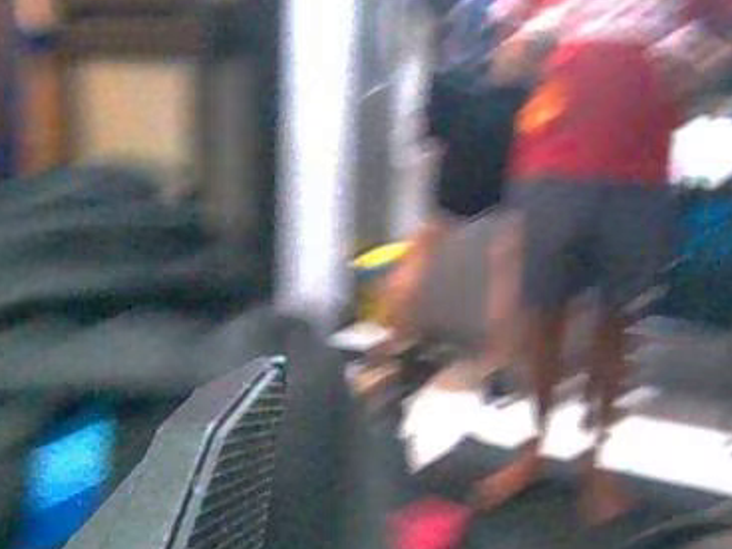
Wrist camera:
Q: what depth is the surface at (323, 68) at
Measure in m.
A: 1.317 meters
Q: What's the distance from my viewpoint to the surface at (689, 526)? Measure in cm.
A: 64.5 centimeters
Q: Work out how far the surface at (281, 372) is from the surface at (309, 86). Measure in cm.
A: 122.0 centimeters
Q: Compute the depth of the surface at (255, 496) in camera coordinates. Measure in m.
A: 0.098 meters
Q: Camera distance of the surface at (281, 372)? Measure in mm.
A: 110 millimeters
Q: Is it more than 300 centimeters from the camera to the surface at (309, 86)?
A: no
